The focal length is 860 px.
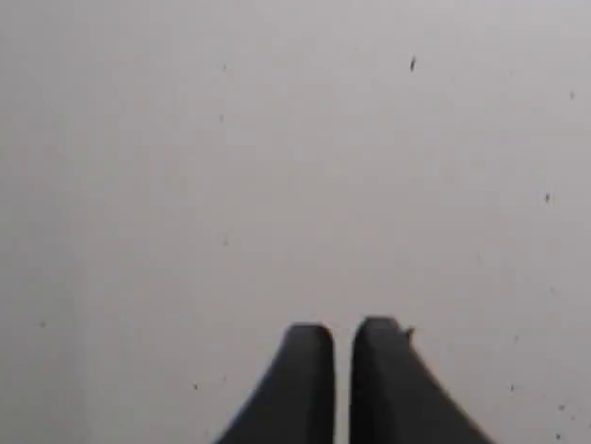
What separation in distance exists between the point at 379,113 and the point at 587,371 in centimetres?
10.9

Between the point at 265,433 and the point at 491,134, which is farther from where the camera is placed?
the point at 491,134

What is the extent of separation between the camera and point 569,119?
0.925 feet

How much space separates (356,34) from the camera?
288 mm

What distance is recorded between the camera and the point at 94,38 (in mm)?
295

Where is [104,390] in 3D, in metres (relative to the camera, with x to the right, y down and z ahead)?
(-0.064, 0.056, 0.293)

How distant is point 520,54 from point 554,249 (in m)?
0.066

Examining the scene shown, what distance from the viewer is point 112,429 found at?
0.960ft

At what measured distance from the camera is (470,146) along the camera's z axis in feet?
0.934

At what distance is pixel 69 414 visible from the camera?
0.294 metres

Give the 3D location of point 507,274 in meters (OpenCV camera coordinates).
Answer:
(0.070, 0.017, 0.283)

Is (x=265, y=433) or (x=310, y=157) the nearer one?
(x=265, y=433)

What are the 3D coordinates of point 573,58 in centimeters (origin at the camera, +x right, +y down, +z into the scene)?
(9.3, -5.4, 28.2)

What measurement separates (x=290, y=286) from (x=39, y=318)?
0.085 meters

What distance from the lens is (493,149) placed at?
0.284 metres

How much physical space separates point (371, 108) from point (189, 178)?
6.6 cm

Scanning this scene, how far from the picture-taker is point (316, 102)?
0.947 ft

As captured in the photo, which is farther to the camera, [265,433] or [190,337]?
[190,337]

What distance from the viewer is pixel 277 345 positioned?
11.36 inches

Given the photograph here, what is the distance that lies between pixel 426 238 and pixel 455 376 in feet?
0.151
